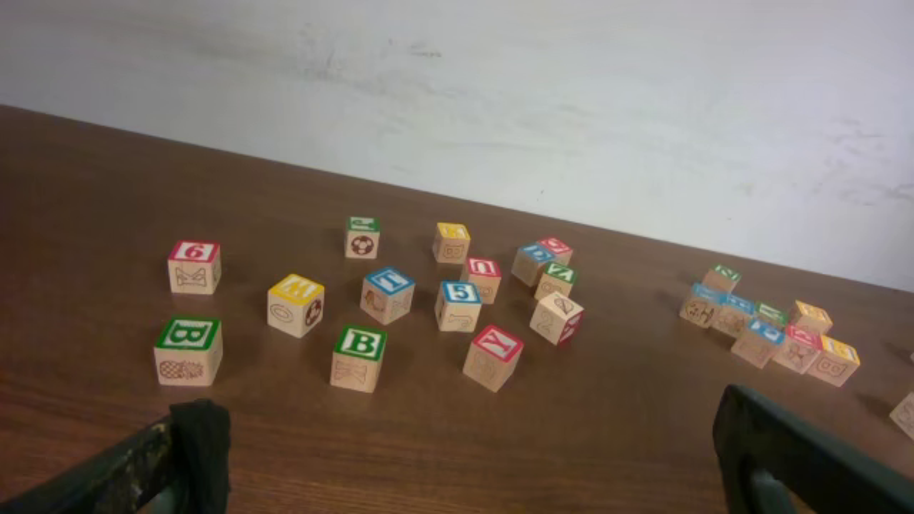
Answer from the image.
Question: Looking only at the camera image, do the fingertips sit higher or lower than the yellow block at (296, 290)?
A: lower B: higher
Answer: A: lower

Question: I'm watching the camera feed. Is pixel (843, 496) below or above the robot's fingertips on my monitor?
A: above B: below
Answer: B: below

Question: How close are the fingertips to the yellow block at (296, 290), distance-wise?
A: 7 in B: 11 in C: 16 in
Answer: B: 11 in

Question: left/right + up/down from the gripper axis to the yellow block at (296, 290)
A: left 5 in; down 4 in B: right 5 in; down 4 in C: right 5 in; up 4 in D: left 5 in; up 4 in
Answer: A: left 5 in; down 4 in

